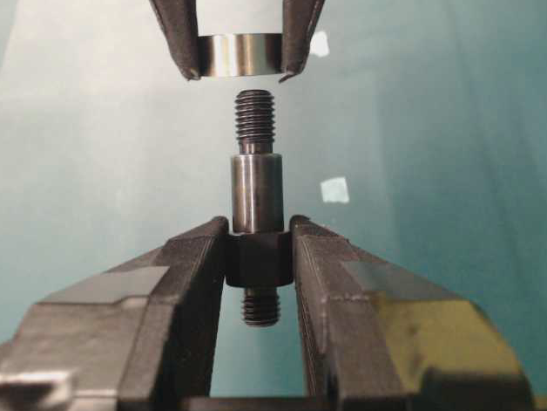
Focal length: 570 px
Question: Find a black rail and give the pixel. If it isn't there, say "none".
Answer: none

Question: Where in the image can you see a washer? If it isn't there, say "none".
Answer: 244,56

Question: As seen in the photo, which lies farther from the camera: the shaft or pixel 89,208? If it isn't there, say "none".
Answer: pixel 89,208

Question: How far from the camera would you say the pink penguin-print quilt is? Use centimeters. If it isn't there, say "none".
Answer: none

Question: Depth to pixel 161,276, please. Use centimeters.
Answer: ~9.6 centimeters

